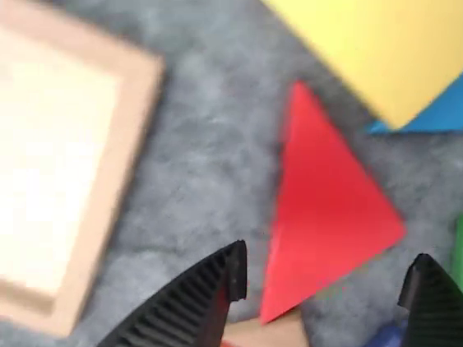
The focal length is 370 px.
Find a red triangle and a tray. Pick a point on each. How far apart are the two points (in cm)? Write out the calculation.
Red triangle: pixel (324, 215), depth: about 13.4 cm
Tray: pixel (123, 173), depth: about 12.7 cm
Difference across the image: about 7.1 cm
Depth difference = 13.4 - 12.7 = 0.7 cm
Straight-line distance = sqrt(difference across the image^2 + depth difference^2) = sqrt(7.1^2 + 0.7^2) = 7.1 cm
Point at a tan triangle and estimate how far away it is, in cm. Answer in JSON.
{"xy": [276, 343], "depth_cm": 15.3}
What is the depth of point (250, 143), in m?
0.132
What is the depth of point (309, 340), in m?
0.162
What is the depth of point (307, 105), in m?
0.121
